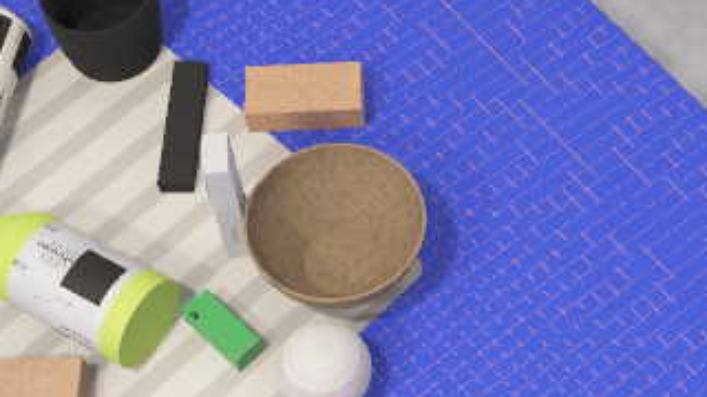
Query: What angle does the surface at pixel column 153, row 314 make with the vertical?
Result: 0°.
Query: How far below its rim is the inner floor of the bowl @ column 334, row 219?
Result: 54 mm.
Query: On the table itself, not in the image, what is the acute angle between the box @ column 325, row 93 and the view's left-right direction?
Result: 1°.
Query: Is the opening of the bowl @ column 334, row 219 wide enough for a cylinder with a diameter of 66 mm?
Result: Yes.
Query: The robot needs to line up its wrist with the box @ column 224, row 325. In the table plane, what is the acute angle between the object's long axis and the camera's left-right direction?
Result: 46°.
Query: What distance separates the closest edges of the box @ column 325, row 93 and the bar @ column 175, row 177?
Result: 30 mm.
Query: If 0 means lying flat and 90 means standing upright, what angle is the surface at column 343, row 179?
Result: 60°.
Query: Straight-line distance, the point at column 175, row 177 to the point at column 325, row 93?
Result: 114 mm.
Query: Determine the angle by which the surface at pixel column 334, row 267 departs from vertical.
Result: 90°.
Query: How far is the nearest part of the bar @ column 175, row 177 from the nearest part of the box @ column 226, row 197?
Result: 32 mm.
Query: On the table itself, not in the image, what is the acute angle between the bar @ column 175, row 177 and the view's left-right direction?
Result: 87°.
